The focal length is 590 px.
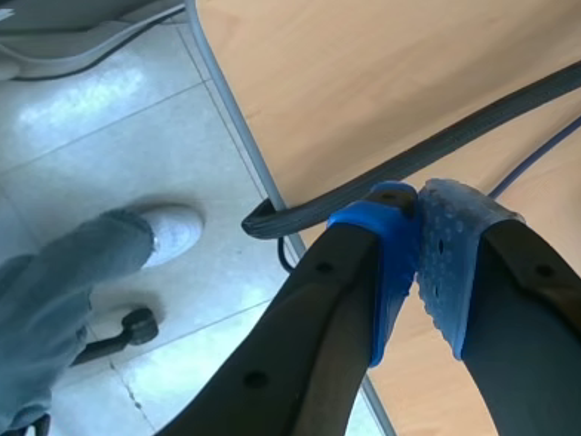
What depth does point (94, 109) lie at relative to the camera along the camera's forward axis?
113.4 centimetres

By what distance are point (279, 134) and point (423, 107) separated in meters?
0.094

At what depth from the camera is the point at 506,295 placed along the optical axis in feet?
0.296

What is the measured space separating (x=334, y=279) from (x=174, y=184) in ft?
3.632

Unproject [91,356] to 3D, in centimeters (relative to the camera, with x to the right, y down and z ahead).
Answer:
(-39.5, 27.6, 124.0)

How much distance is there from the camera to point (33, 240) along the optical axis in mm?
1227

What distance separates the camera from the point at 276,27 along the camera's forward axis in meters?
0.357

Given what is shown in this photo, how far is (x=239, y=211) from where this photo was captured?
3.866 ft

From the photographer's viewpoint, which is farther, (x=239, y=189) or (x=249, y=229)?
(x=239, y=189)

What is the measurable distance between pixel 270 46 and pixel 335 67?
4.2cm

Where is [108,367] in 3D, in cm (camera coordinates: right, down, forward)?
(-38.2, 31.6, 131.6)

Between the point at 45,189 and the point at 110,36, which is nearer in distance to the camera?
the point at 110,36

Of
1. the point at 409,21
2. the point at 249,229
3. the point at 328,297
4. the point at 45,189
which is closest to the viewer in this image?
the point at 328,297

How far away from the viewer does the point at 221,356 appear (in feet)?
4.218

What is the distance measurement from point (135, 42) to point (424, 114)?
85.0 centimetres

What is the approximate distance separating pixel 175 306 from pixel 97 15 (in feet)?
1.956

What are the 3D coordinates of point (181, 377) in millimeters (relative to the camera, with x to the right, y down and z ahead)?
(-230, 342, 1312)

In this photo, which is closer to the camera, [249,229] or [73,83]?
[249,229]

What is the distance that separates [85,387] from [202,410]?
4.541 ft

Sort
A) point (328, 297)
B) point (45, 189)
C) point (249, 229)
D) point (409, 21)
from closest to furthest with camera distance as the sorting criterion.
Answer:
point (328, 297) < point (409, 21) < point (249, 229) < point (45, 189)

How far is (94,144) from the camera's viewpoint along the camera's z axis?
1.155 meters

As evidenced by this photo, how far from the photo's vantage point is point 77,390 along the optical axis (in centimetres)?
134.2

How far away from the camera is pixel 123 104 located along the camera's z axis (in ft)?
3.698
